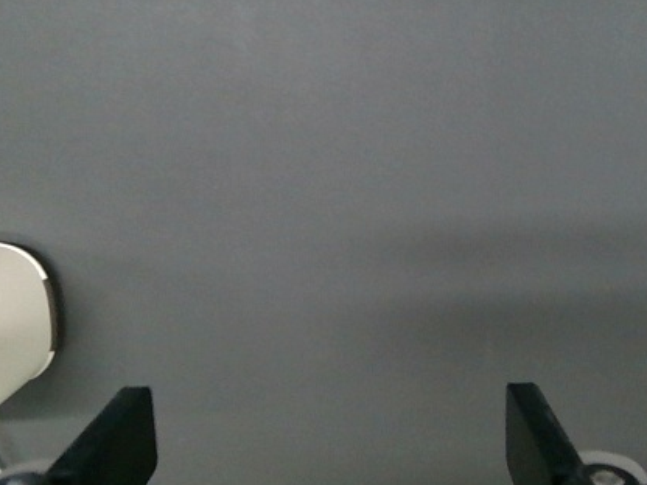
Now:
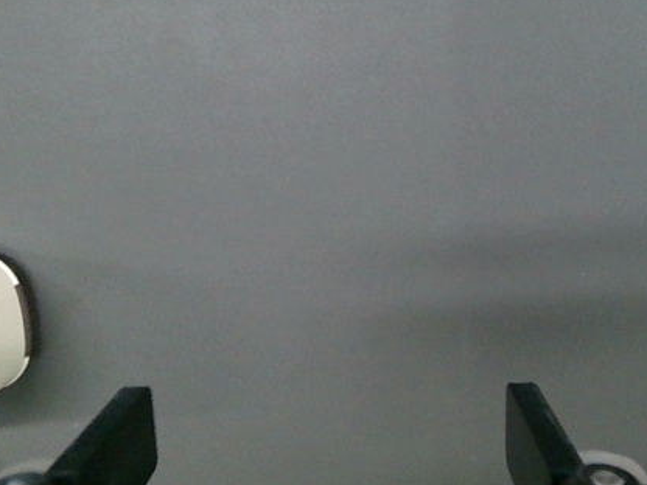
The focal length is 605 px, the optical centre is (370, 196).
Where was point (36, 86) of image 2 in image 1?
[71, 80]
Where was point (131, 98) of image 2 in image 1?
[167, 96]
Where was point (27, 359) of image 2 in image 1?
[52, 354]
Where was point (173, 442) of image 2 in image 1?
[193, 440]
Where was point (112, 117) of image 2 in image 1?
[147, 114]
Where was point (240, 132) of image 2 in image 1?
[275, 135]
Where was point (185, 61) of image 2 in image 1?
[224, 61]
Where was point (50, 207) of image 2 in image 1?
[80, 202]
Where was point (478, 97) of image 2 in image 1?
[513, 109]
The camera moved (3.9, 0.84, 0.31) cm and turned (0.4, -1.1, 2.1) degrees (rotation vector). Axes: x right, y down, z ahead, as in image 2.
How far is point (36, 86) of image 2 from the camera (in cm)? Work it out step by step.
In image 1: (71, 80)
Lens distortion: small
With the camera's turn undone = (71, 80) rotated by (-0.4, 1.1, -2.1) degrees = (82, 96)
Shift in x = 82 - 36 = 46 px
Pixels from centre = 82 - 370 = -288 px
Depth = (focal length * move right - pixels from centre * move ahead) / shift = (605 * 3.9 - (-288) * 0.31) / 46 = (2359.5 - (-89.28)) / 46 = 2448.78 / 46 = 53.2 cm
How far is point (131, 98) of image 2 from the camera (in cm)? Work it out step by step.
In image 1: (167, 96)
Lens distortion: small
With the camera's turn undone = (167, 96) rotated by (-0.4, 1.1, -2.1) degrees = (177, 108)
Shift in x = 177 - 131 = 46 px
Pixels from centre = 177 - 370 = -193 px
Depth = (focal length * move right - pixels from centre * move ahead) / shift = (605 * 3.9 - (-193) * 0.31) / 46 = (2359.5 - (-59.83)) / 46 = 2419.33 / 46 = 52.6 cm
